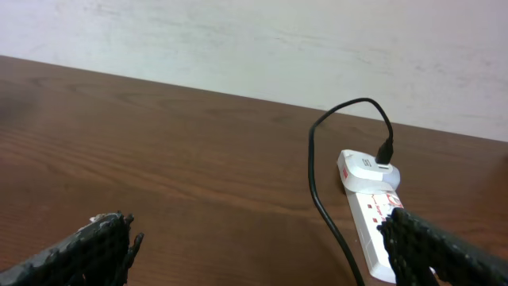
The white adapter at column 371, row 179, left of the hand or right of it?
right

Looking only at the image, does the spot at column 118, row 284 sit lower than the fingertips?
yes

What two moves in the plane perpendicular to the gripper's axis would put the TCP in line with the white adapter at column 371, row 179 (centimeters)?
right 15.0 cm and down 10.8 cm

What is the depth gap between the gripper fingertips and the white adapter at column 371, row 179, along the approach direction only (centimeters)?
20.6 cm

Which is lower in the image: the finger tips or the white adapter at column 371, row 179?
the finger tips

